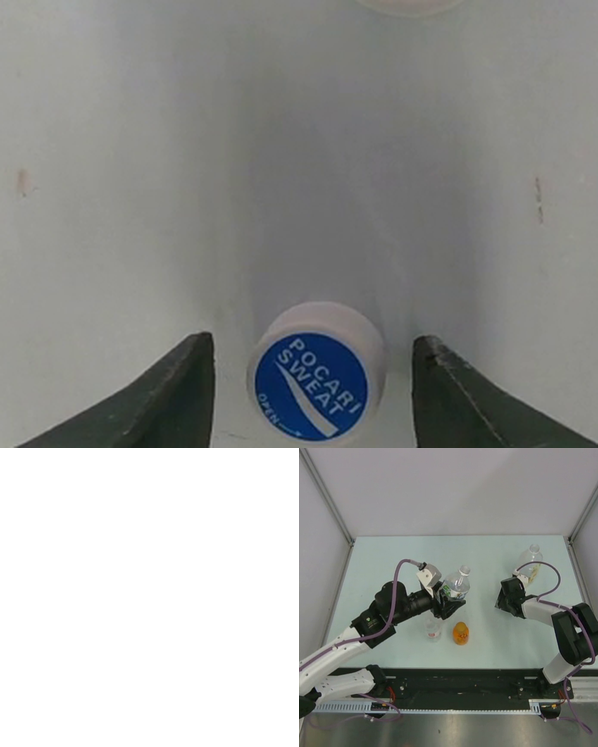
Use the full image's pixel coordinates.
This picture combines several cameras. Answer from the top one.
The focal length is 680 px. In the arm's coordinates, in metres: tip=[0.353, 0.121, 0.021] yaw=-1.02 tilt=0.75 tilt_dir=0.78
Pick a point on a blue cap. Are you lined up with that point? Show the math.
Blue cap: at (319, 377)
Spot straight below the gripper: (312, 352)
Gap right in the picture ≈ 0.003 m
Gap up in the picture ≈ -0.003 m
Picture right, in the arm's axes = (cos(yaw), sin(yaw)) = (cos(-1.02), sin(-1.02)) = (0.523, -0.852)
Picture up, in the arm's axes = (-sin(yaw), cos(yaw)) = (0.852, 0.523)
Move = gap right * picture right + gap up * picture up = 0.003 * (0.523, -0.852) + (-0.003) * (0.852, 0.523) = (-0.001, -0.004) m
Goal = tip + move = (0.353, 0.121) + (-0.001, -0.004) = (0.352, 0.117) m
Length of the move = sqrt((-0.001)^2 + (-0.004)^2) = 0.004 m
Lined up (within 0.02 m)? 0.004 < 0.02, so yes
